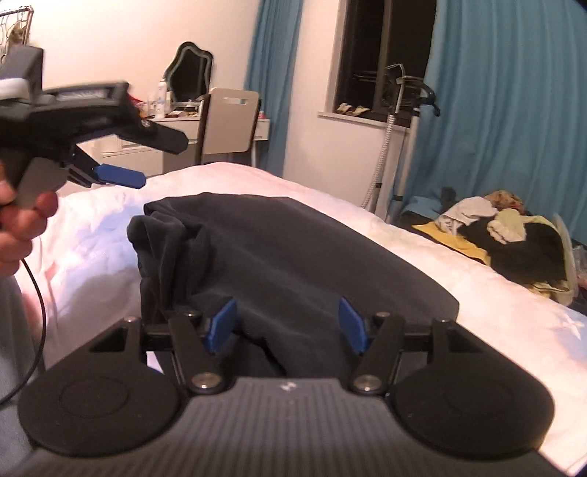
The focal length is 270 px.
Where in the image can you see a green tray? This image doesn't seem to have a green tray in it.
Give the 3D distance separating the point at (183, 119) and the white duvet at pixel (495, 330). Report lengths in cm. ~160.9 centimeters
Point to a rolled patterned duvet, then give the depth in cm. No rolled patterned duvet in view, so I can't say.
